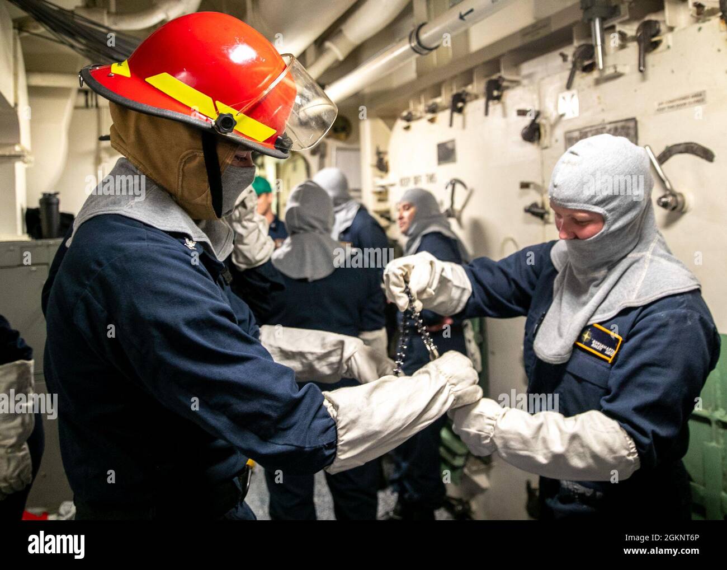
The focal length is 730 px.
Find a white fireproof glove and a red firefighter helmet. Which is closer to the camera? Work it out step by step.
White fireproof glove: at (549, 440), depth ~ 113.1 cm
Red firefighter helmet: at (221, 84), depth ~ 99.8 cm
Depths: 99.8 < 113.1
Closer to the camera: red firefighter helmet
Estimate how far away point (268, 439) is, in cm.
95.0
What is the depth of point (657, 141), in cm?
155.6
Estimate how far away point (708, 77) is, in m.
1.43
